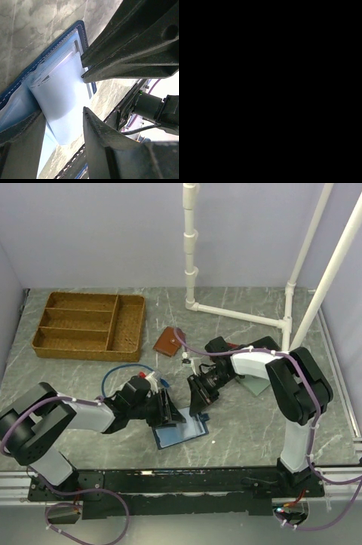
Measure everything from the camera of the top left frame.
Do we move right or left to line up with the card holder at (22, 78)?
Left
